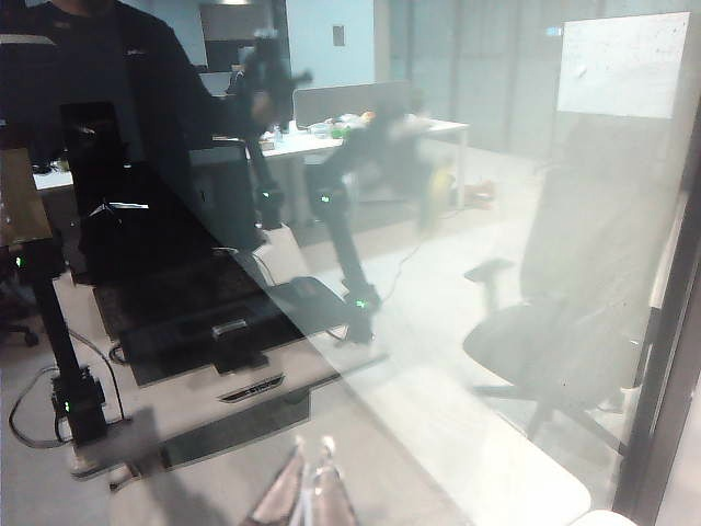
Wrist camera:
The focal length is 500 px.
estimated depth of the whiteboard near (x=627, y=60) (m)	0.636
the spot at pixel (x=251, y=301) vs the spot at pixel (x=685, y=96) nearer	spot at pixel (x=685, y=96)
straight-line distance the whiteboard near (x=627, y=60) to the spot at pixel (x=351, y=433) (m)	0.789
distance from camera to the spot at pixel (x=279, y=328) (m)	1.297
